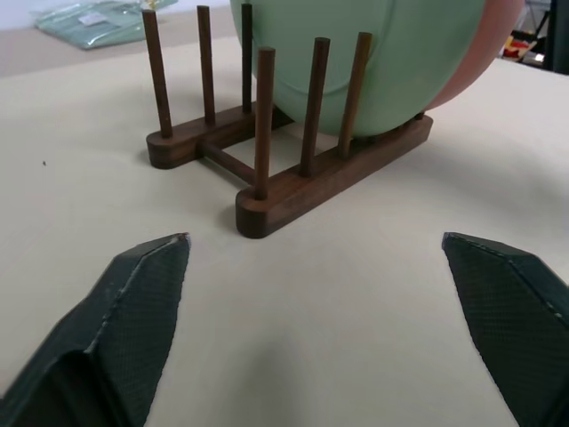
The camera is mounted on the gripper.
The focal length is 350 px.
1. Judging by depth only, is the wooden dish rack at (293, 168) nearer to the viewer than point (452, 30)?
no
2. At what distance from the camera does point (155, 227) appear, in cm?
Somewhere near 18.2 centimetres.
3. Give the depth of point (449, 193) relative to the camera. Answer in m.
That's 0.225 metres.
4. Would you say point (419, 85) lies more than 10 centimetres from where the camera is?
yes
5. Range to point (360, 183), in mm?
Estimated at 232 millimetres.
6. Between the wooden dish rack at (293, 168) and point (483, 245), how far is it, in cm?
Estimated: 14.6 centimetres.
